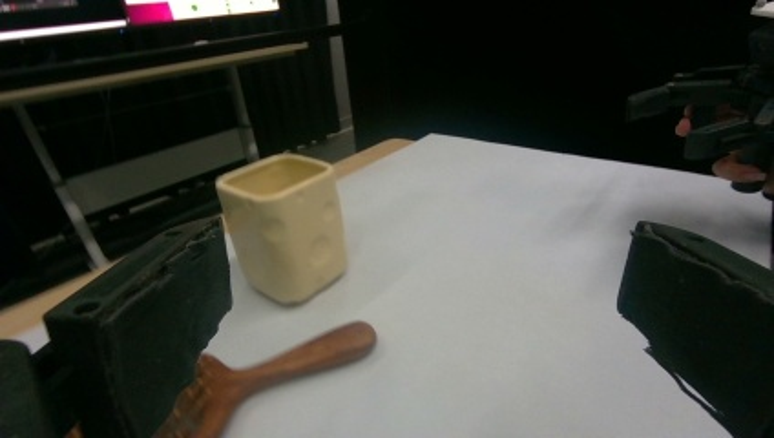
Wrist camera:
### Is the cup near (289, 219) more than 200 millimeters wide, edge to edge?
no

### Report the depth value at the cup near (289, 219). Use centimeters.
31.5 centimeters or so.

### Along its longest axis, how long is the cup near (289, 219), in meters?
Looks like 0.138 meters.

